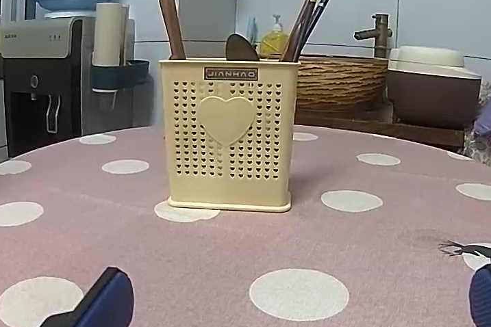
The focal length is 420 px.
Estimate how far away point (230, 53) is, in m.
0.451
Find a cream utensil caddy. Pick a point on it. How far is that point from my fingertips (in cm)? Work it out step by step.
Where the fingertips would meet: pixel (304, 266), depth ≈ 12.9 cm
Cream utensil caddy: pixel (229, 135), depth ≈ 41.8 cm
Ahead = object depth - fingertip depth = 41.8 - 12.9 = 28.9 cm
Right of the fingertips ≈ -7.3 cm
Down from the fingertips ≈ -5.2 cm
Distance = sqrt(ahead^2 + right^2 + down^2) = sqrt(28.9^2 + (-7.3)^2 + (-5.2)^2) = 30.3 cm
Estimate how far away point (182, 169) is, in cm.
43.0
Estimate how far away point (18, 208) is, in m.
0.388
